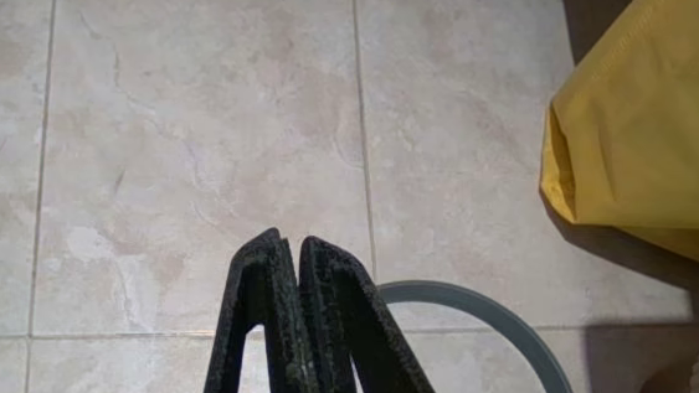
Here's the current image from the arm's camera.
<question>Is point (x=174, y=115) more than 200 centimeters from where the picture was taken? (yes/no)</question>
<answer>no</answer>
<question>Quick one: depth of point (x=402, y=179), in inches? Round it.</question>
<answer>Its depth is about 30 inches.</answer>
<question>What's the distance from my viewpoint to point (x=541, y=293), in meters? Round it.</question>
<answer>Point (x=541, y=293) sits about 0.73 meters away.</answer>
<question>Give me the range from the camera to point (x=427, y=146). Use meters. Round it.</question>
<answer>The camera is 0.78 meters from point (x=427, y=146).</answer>
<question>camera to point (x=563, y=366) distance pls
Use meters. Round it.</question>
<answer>Its depth is about 0.71 meters.</answer>
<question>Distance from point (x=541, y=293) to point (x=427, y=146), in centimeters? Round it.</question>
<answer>Approximately 17 centimeters.</answer>
